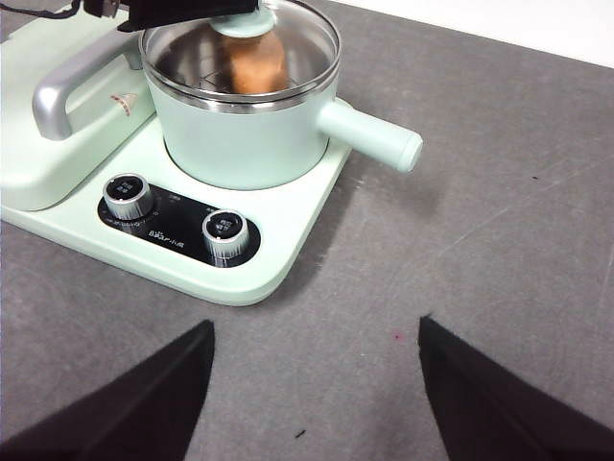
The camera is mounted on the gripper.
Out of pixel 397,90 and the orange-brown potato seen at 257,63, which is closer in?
orange-brown potato seen at 257,63
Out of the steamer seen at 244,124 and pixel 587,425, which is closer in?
pixel 587,425
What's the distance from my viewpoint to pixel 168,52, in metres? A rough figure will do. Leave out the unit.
0.35
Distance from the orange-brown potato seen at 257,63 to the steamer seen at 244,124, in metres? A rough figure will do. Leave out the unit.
0.06
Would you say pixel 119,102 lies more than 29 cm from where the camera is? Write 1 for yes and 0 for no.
1
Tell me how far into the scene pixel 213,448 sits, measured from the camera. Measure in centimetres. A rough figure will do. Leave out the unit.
29
